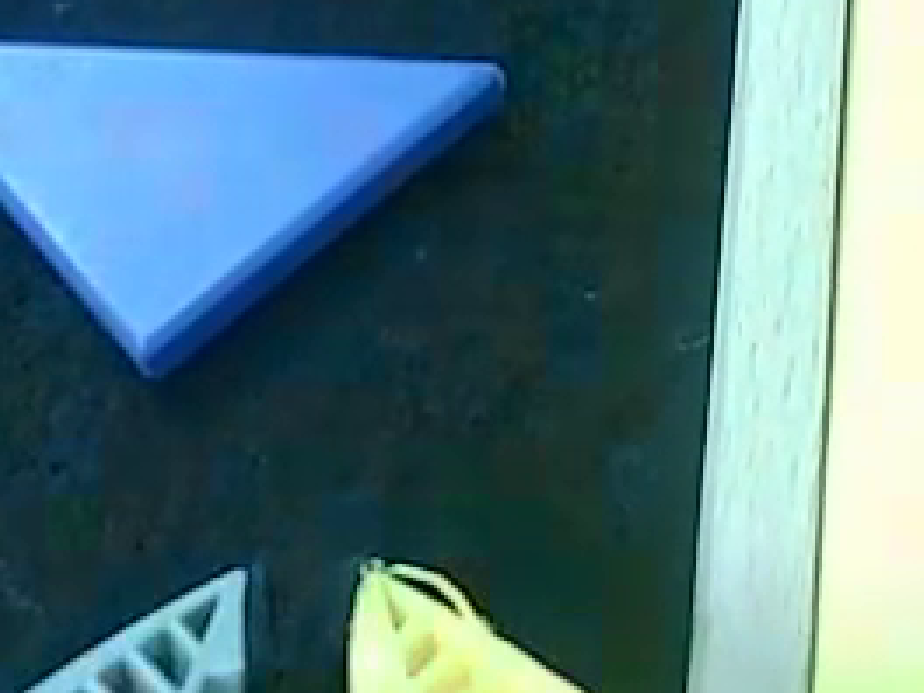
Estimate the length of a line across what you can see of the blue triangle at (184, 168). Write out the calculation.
Physical span ≈ 3.1 cm
Opposite edges: (177, 363), (189, 55)
Span in pixels = sqrt((189 - 177)^2 + (363 - 55)^2) = 308 px
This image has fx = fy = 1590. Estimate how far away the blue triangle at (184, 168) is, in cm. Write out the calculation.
Depth = focal length * physical span / span in pixels = 1590 * 3.1 / 308 = 16.0 cm
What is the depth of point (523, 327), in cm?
16.0
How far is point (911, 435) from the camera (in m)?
0.150
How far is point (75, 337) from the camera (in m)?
0.163
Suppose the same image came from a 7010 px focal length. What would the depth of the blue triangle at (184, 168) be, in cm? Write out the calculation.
Depth = focal length * physical span / span in pixels = 7010 * 3.1 / 308 = 70.6 cm
